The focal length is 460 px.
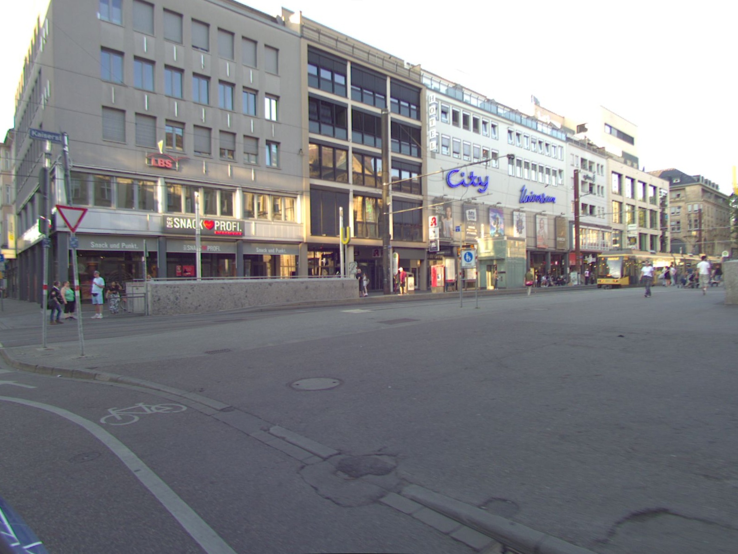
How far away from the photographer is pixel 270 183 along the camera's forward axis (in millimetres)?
31633

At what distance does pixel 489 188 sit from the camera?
163ft

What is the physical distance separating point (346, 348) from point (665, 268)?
38869mm

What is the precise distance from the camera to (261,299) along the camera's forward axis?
2293 cm

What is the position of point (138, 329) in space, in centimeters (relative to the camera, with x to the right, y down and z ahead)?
(-742, 164, 1466)

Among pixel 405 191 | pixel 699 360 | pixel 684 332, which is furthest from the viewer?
pixel 405 191

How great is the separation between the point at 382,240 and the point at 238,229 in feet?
43.1

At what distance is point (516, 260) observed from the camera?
40.5 metres

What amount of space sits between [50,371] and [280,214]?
1128 inches

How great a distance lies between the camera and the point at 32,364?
7.58 m

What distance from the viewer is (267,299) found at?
2310 cm

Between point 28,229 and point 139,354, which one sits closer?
point 139,354

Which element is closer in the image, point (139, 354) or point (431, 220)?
point (139, 354)

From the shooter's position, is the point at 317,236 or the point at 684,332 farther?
the point at 317,236

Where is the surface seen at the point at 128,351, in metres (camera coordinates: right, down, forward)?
(-4.75, 1.43, 9.01)

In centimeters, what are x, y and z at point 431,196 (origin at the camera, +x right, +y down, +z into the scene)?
(590, -732, 4328)

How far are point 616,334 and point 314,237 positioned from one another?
26.2 meters

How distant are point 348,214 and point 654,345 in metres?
29.6

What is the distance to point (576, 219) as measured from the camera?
209 ft

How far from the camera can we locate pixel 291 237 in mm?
32690

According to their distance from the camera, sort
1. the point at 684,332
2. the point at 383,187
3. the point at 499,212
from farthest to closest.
the point at 499,212
the point at 383,187
the point at 684,332

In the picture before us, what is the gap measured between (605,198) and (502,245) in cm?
4033

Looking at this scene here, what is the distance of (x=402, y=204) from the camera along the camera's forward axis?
4065cm
